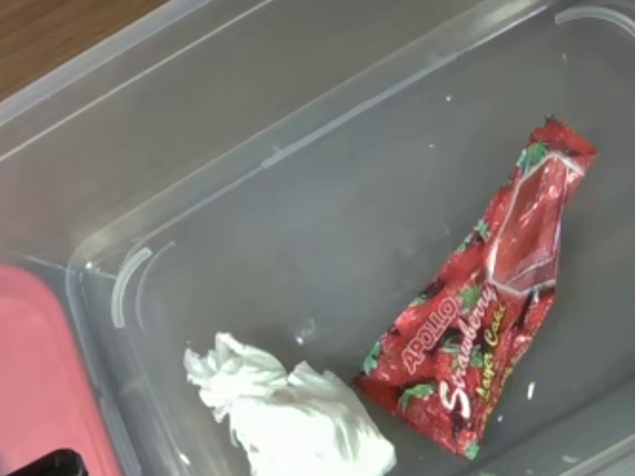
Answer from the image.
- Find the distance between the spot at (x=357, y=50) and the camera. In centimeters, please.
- 26.6 centimeters
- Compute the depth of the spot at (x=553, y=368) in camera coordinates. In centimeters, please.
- 23.8 centimeters
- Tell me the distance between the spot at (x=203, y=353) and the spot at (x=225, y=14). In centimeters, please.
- 14.2 centimeters
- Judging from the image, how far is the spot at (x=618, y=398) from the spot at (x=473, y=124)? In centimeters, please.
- 13.1 centimeters
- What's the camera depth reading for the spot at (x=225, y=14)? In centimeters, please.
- 21.3 centimeters
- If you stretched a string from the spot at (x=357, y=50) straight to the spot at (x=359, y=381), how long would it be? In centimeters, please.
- 14.0 centimeters
